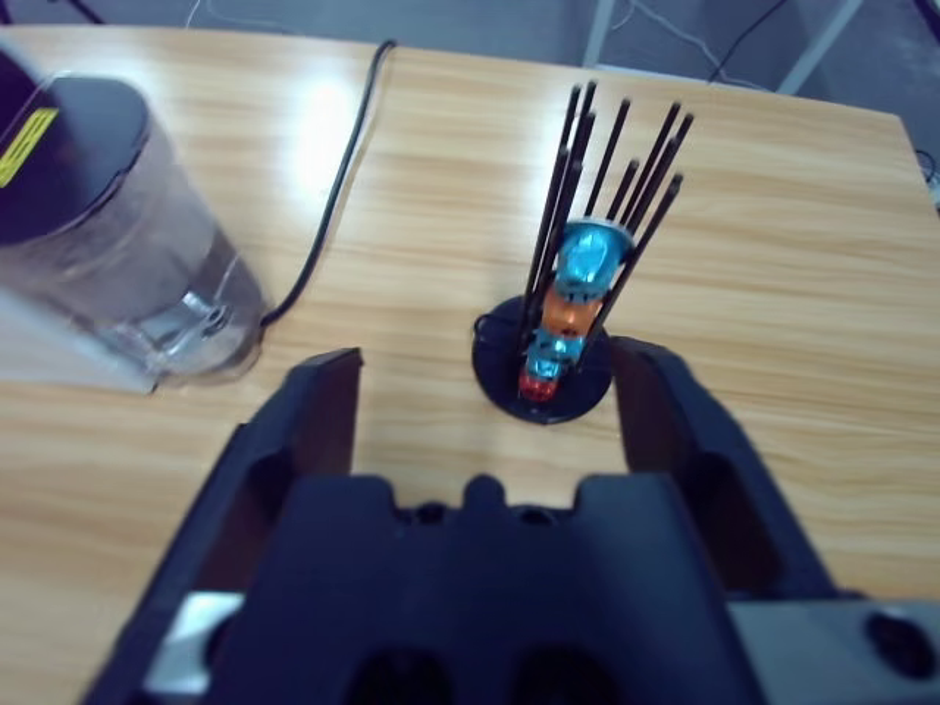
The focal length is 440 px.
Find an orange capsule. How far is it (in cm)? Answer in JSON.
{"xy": [566, 319], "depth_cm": 20.8}
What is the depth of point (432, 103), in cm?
45.0
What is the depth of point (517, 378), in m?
0.325
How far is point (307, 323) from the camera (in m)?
0.347
